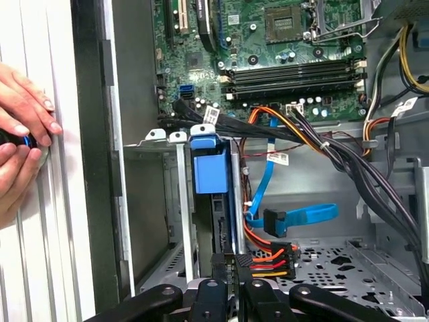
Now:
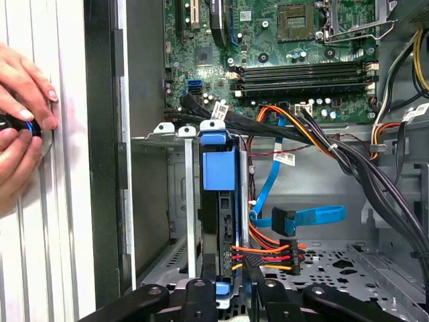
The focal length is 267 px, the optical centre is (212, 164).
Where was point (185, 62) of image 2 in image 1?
[176, 68]
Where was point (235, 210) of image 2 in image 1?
[230, 212]
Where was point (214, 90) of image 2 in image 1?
[206, 94]
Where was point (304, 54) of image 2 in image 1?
[293, 54]
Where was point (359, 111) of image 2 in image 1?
[350, 108]
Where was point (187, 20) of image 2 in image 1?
[176, 26]
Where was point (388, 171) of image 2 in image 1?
[380, 166]
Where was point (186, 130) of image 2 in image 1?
[177, 135]
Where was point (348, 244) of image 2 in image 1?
[346, 240]
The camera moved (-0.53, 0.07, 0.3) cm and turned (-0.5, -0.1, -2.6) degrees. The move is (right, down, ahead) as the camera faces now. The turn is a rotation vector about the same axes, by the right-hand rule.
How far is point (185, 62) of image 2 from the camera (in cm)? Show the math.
Same point in image 1: (176, 68)
Lens distortion: small
With the camera's turn undone = (176, 68) rotated by (0.5, 0.1, 2.6) degrees = (181, 64)
Shift in x = 181 - 185 = -4 px, too small to triangulate
Depth by eye ≈ 32.5 cm
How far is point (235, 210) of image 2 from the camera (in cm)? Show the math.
Same point in image 1: (230, 212)
Lens distortion: small
With the camera's turn undone = (230, 212) rotated by (0.5, 0.1, 2.6) degrees = (228, 210)
Shift in x = 228 - 235 = -7 px, too small to triangulate
Depth by eye ≈ 19.2 cm
